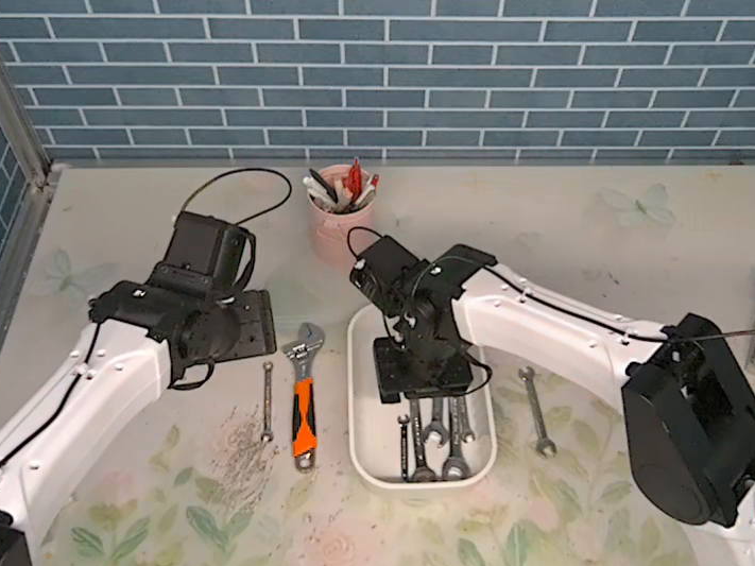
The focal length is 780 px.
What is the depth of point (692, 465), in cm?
54.0
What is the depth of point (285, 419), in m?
0.955
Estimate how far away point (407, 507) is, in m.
0.893
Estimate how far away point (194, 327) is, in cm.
61.5
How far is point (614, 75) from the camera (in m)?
1.138
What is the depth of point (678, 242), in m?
1.152
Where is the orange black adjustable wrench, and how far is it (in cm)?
(310, 339), 101.7 cm
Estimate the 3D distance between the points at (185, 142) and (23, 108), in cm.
24.0
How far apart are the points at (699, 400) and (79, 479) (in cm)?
44.7
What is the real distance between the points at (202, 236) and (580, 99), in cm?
70.9
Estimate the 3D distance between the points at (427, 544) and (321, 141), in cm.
63.6
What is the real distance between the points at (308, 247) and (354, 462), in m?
0.363
